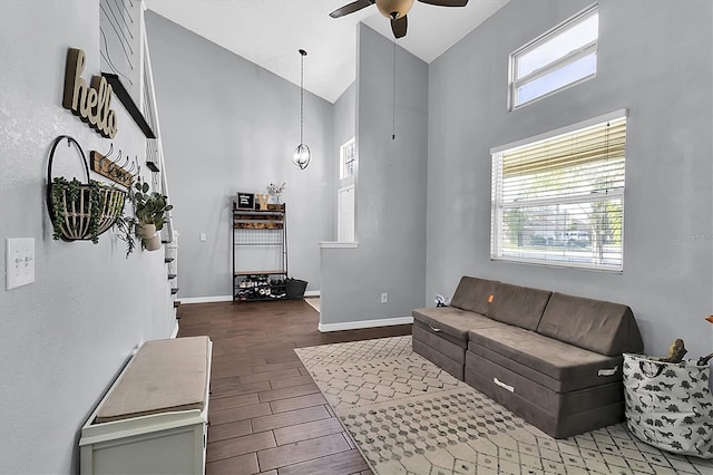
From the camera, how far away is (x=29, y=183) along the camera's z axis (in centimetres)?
98

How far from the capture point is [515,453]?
209 centimetres

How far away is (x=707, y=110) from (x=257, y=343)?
13.9ft

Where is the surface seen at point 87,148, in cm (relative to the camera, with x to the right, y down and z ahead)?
(-106, -35, 143)

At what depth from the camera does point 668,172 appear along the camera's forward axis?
94.6 inches

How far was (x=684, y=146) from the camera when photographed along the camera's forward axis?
2324mm

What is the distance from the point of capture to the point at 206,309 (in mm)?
5824

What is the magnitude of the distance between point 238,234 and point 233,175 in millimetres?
1080

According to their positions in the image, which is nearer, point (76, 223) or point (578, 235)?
point (76, 223)

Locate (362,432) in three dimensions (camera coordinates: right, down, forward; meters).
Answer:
(0.04, 1.24, 2.30)

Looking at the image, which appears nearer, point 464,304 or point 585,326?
point 585,326

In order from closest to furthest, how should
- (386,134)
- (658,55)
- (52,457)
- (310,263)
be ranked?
(52,457) < (658,55) < (386,134) < (310,263)

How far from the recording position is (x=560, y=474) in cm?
191

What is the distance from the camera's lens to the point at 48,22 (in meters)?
1.09

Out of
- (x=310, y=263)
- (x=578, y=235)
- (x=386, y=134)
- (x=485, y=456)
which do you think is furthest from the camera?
(x=310, y=263)

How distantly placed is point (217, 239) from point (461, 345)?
4908mm

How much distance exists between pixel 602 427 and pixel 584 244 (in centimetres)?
137

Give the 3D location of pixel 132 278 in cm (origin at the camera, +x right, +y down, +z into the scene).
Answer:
(-132, 24, 213)

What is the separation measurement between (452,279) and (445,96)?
7.77 feet

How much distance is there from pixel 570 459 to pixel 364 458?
45.5 inches

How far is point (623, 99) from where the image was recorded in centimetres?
266

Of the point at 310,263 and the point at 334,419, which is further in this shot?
the point at 310,263

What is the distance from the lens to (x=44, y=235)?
3.47ft
